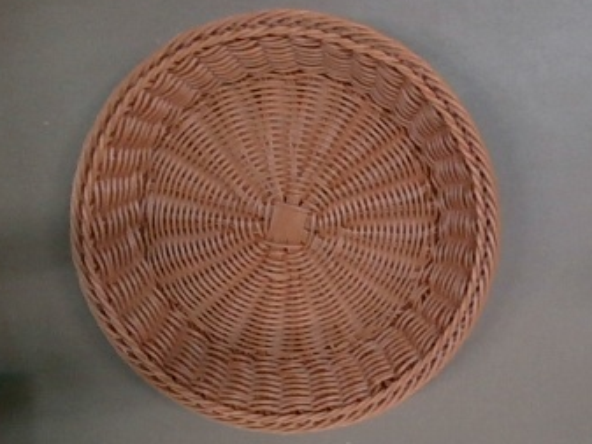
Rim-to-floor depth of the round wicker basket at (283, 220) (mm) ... 45 millimeters
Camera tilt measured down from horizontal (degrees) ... 81°
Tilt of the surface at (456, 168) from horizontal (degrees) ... 64°
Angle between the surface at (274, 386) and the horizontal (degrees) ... 56°
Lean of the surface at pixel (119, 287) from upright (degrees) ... 30°
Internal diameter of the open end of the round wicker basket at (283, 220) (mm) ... 273 millimeters
